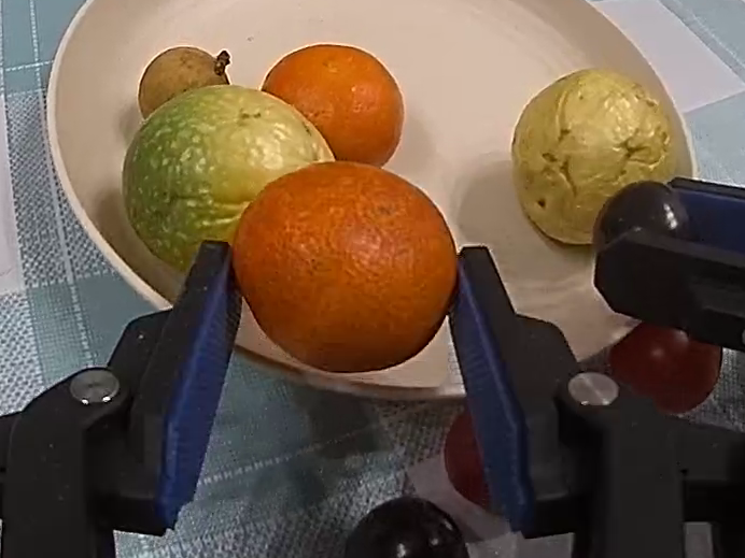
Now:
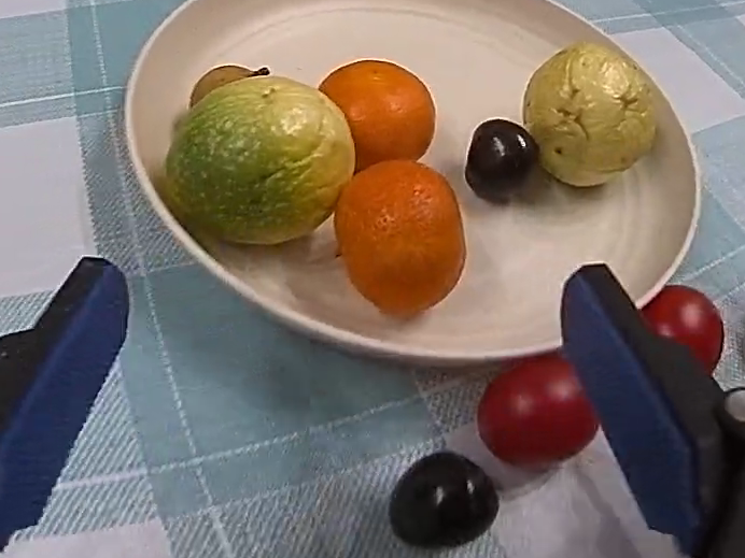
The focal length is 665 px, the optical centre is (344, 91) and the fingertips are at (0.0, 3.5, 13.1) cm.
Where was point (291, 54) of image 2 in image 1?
[242, 21]
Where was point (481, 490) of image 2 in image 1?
[448, 544]
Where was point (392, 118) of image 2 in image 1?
[354, 118]
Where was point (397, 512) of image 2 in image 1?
out of view
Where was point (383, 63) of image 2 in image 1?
[345, 49]
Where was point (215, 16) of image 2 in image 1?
out of view
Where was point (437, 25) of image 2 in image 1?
out of view
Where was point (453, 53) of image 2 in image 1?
[423, 19]
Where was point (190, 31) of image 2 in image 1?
out of view
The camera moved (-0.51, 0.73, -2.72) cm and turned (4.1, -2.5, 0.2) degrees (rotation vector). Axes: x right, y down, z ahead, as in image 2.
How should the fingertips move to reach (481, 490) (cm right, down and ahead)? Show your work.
Same point in image 1: (448, 544)
Lens distortion: too large to triangulate
Estimated depth ≈ 12.4 cm
Right of the camera ≈ 3.0 cm
Down from the camera ≈ 8.7 cm
Offset = (right, down, depth) - fingertips = (3.0, 8.7, 12.4) - (0.0, 3.5, 13.1) = (3.0, 5.2, -0.7) cm
Would the fingertips close on that exact spot? no
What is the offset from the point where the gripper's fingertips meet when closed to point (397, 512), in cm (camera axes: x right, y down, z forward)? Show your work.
Same point in image 1: out of view, so can't triangulate
Estimated depth ≈ 12.3 cm
Right of the camera ≈ 1.2 cm
Down from the camera ≈ 9.2 cm
Offset = (right, down, depth) - fingertips = (1.2, 9.2, 12.3) - (0.0, 3.5, 13.1) = (1.2, 5.7, -0.8) cm
Would the fingertips close on that exact spot? no
